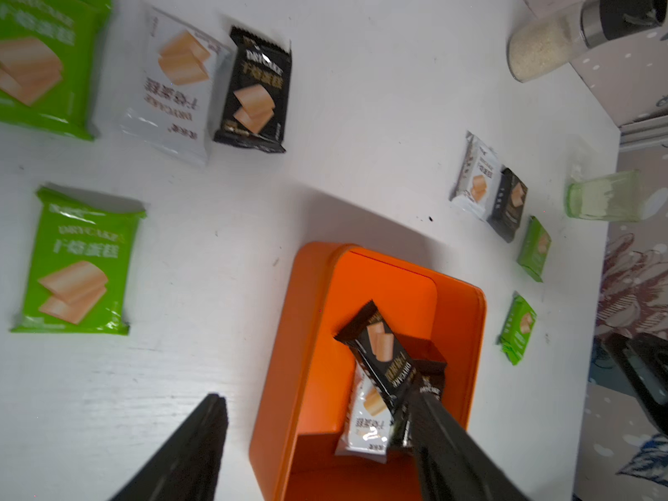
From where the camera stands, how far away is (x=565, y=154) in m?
0.491

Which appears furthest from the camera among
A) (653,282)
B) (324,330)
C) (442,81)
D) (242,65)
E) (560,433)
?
(653,282)

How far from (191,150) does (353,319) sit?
0.188 metres

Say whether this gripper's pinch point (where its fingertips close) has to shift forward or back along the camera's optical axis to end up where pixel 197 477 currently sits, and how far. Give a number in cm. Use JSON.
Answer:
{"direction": "back", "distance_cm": 2.2}

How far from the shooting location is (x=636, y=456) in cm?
55.7

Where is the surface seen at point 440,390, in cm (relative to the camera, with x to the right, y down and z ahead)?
(10.5, 13.1, 28.9)

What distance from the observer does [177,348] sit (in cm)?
19.2

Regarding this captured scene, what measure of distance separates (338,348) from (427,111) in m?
0.254

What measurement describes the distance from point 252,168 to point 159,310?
4.58 inches

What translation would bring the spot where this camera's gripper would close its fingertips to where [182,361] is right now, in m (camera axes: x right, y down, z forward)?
(-0.102, 0.024, 0.098)

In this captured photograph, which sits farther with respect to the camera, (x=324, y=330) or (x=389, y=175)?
(x=389, y=175)

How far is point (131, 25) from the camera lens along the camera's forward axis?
0.559 ft

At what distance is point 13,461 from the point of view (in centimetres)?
15.1

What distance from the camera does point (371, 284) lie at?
279mm

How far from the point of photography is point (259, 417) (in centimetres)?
22.1

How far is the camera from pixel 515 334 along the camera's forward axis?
1.314 feet

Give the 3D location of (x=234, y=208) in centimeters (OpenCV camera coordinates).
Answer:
(-7.6, -3.0, 20.8)

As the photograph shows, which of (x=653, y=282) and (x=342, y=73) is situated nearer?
(x=342, y=73)

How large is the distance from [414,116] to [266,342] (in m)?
0.259

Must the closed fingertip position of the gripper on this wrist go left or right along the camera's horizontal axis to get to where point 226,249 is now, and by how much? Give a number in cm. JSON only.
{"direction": "left", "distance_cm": 7.6}

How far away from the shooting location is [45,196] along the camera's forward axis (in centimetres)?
14.5

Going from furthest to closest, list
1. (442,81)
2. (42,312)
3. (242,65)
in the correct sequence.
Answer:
(442,81), (242,65), (42,312)

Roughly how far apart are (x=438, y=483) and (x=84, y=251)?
19.4cm

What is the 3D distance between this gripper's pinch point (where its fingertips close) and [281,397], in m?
0.119

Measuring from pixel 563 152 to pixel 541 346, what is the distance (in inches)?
11.95

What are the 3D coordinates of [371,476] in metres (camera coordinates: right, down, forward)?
(0.034, 0.197, 0.266)

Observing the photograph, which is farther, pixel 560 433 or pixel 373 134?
pixel 560 433
